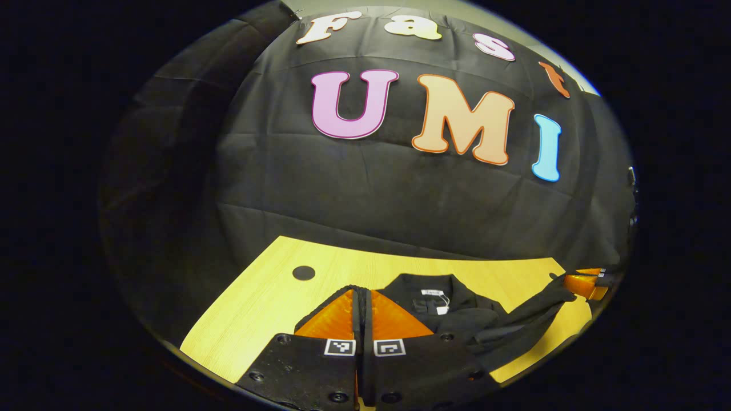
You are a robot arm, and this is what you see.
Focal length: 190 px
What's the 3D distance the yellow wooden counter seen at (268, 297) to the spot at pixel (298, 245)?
7.6 inches
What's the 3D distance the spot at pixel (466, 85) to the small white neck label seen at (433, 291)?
25.7 inches
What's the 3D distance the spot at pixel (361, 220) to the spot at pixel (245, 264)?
23.9 inches
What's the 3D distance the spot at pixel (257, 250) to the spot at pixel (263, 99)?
28.0 inches
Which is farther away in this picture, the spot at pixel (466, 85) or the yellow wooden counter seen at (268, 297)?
the spot at pixel (466, 85)
